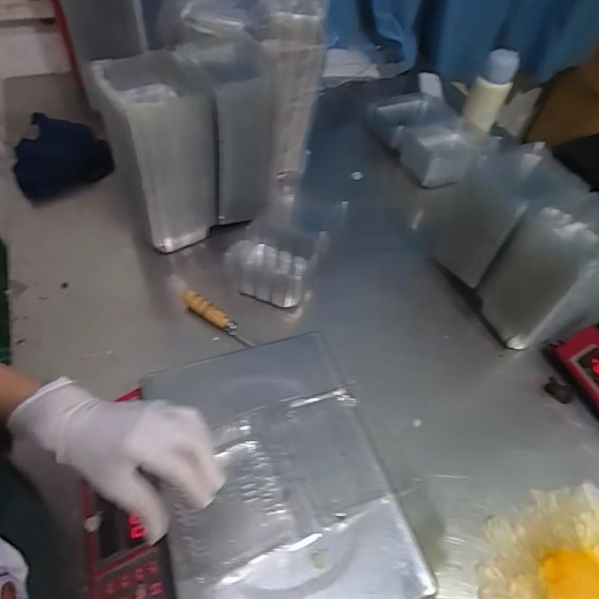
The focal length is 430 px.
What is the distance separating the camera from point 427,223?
2.747ft

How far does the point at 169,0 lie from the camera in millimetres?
701

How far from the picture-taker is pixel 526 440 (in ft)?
1.96

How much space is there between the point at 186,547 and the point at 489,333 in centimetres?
53.9

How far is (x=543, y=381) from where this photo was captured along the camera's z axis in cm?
65.3

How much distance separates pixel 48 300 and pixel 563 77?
178.6 cm

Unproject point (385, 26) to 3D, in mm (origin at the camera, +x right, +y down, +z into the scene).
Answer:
(229, -726, 1148)

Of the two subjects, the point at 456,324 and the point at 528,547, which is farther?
the point at 456,324

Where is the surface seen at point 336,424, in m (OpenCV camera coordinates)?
(0.041, 0.139, 0.480)

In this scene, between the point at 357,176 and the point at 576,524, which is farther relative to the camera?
the point at 357,176

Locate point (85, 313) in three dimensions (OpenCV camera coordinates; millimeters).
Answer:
(-320, 21, 646)

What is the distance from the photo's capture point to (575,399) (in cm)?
64.0

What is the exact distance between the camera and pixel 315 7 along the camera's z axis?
0.68 metres

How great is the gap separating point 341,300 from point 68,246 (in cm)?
46.4

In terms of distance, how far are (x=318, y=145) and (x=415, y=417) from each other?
2.074 ft

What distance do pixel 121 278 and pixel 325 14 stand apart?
1.728 feet

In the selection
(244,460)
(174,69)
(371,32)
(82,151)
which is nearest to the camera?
(244,460)

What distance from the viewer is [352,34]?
46.10 inches

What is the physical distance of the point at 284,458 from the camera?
44.8 centimetres

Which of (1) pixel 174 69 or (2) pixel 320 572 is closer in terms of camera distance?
(2) pixel 320 572

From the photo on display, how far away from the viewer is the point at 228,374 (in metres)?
0.51

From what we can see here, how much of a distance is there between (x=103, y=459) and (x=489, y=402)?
52.1cm

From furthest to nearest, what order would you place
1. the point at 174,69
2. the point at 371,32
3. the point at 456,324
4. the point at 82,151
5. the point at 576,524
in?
the point at 371,32
the point at 82,151
the point at 456,324
the point at 174,69
the point at 576,524
